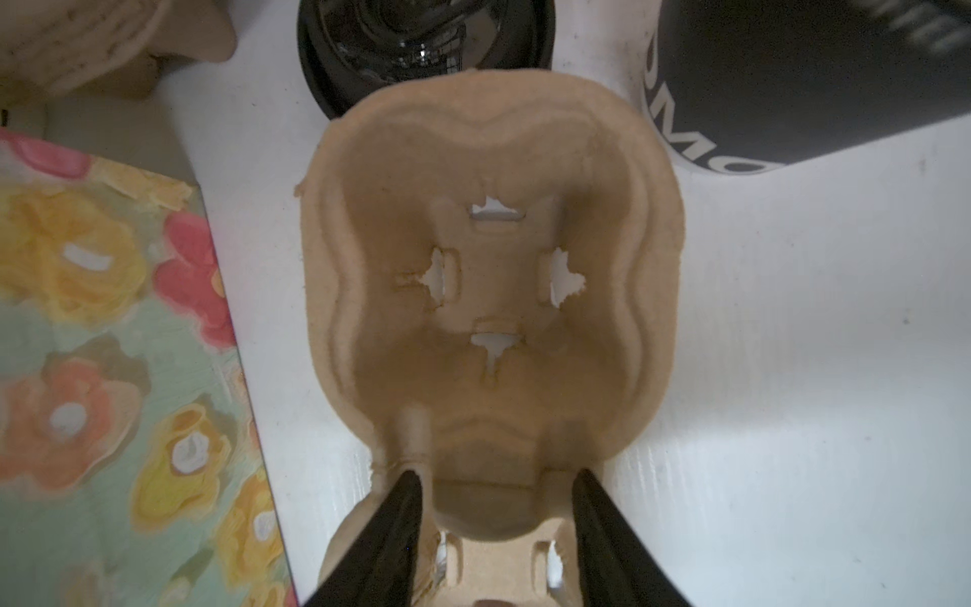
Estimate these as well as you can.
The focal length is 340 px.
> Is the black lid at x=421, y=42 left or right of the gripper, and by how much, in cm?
left by 2 cm
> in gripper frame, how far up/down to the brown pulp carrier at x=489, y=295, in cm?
up by 3 cm
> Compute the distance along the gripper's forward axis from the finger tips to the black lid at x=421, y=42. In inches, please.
~3 in
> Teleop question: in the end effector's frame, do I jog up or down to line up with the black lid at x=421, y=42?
up
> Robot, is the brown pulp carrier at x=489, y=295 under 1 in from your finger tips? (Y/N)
N
